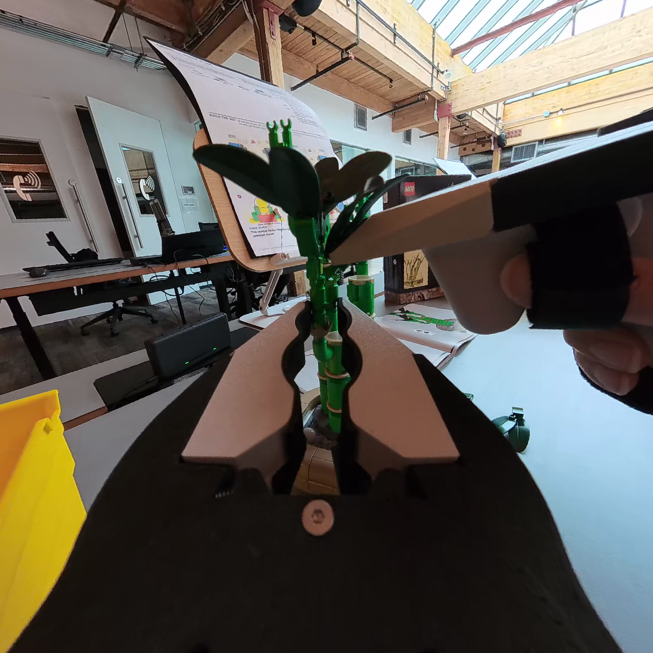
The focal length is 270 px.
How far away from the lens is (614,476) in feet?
0.652

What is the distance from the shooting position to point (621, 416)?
255mm

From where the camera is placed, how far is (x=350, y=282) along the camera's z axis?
16.7cm

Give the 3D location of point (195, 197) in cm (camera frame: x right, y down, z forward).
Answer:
(-203.6, -200.5, 426.6)

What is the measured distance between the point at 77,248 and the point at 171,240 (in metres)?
3.070

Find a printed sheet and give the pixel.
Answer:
(247, 141)

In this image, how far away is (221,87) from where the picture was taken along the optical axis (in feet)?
1.520

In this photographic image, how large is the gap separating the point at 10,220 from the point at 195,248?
10.316 ft

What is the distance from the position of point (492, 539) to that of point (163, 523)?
2.41 inches

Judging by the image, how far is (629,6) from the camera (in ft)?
14.016

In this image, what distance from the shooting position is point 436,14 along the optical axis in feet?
16.015

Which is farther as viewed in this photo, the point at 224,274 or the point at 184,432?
the point at 224,274

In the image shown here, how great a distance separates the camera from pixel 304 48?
13.951 ft

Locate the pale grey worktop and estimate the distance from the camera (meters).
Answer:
(565,406), 0.273 meters

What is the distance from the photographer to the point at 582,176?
0.229ft

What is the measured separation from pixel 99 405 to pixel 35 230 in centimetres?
429.7

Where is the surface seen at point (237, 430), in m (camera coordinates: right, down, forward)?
(-0.023, 0.027, 0.070)

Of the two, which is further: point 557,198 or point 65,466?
point 65,466

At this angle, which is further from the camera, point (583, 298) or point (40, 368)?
point (40, 368)

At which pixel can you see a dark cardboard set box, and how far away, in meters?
(395, 278), 0.616 meters
